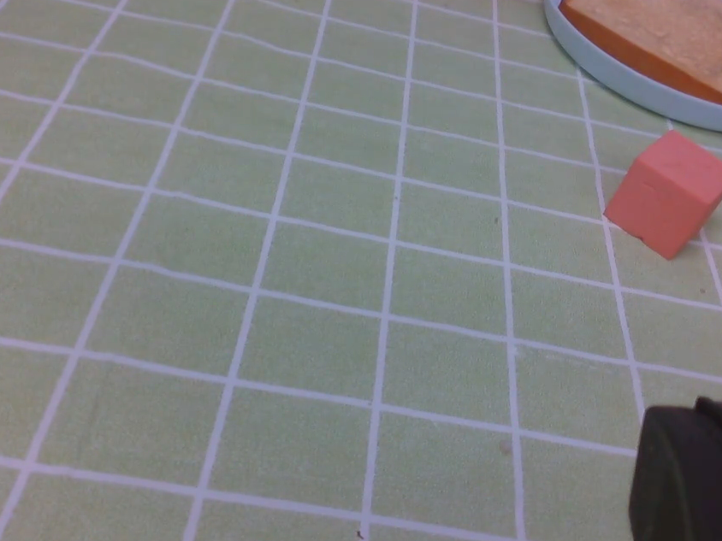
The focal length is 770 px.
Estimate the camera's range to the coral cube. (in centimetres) 31.5 cm.
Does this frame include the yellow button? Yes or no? No.
